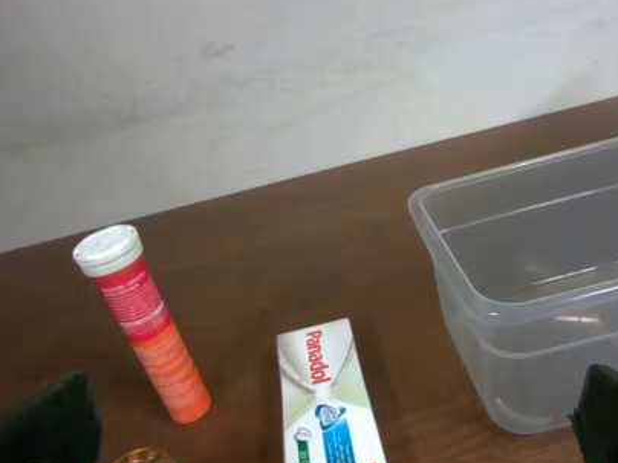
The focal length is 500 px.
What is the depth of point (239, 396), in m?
0.33
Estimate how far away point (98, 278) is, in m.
0.26
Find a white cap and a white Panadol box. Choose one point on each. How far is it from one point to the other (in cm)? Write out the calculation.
White cap: pixel (107, 249), depth ≈ 25.3 cm
White Panadol box: pixel (332, 445), depth ≈ 25.5 cm
Gap across the image ≈ 15.3 cm
Depth gap = 25.5 - 25.3 = 0.2 cm
Total distance = √(gap across the image² + depth gap²) = √(15.3² + 0.2²) = 15.3 cm
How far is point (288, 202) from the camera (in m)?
0.57
